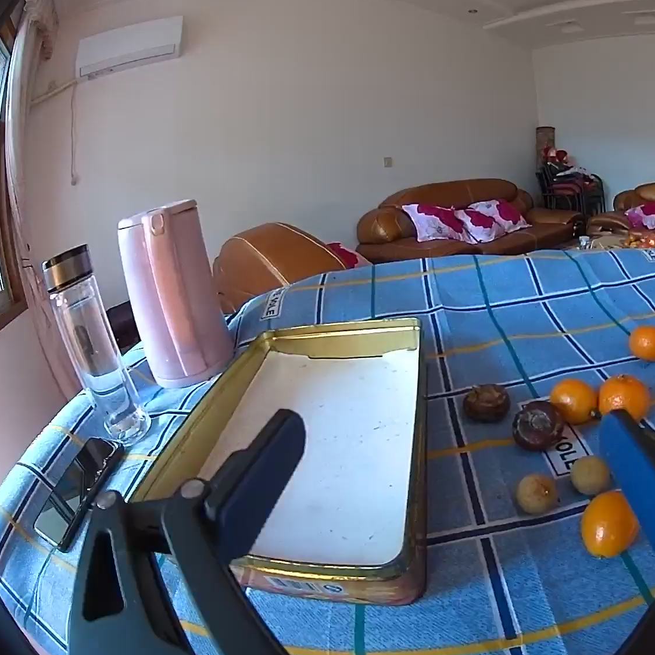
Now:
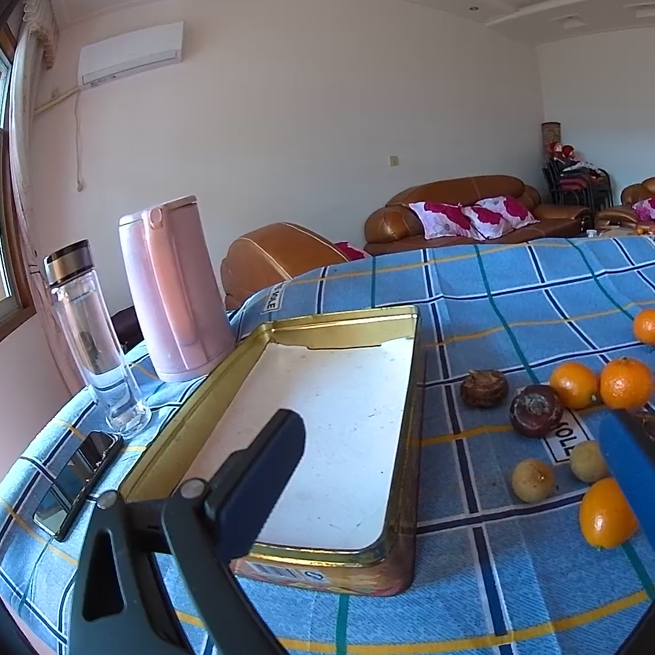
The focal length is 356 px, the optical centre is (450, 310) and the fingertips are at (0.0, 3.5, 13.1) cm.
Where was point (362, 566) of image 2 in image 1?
[382, 579]
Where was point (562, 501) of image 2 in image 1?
[564, 512]
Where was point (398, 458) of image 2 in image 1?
[412, 475]
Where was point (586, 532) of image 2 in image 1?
[588, 542]
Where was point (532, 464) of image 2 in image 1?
[536, 478]
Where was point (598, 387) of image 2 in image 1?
[597, 403]
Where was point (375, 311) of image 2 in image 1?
[376, 322]
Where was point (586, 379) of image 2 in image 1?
[585, 395]
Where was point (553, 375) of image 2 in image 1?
[553, 391]
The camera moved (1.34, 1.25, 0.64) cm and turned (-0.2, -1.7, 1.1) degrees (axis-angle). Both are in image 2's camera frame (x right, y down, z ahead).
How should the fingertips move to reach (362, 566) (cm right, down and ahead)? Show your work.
In image 1: (382, 579)
Lens distortion: too large to triangulate
Depth ≈ 12.1 cm
Right of the camera ≈ -3.8 cm
Down from the camera ≈ 11.0 cm
From the fingertips = (right, down, depth) - fingertips = (-3.8, 11.0, 12.1) - (0.0, 3.5, 13.1) = (-3.8, 7.5, -1.0) cm
Between the fingers? no
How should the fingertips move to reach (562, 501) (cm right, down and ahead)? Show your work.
In image 1: (564, 512)
Lens distortion: too large to triangulate
Depth ≈ 18.5 cm
Right of the camera ≈ 6.8 cm
Down from the camera ≈ 11.5 cm
From the fingertips = (right, down, depth) - fingertips = (6.8, 11.5, 18.5) - (0.0, 3.5, 13.1) = (6.8, 8.0, 5.4) cm
Between the fingers? no
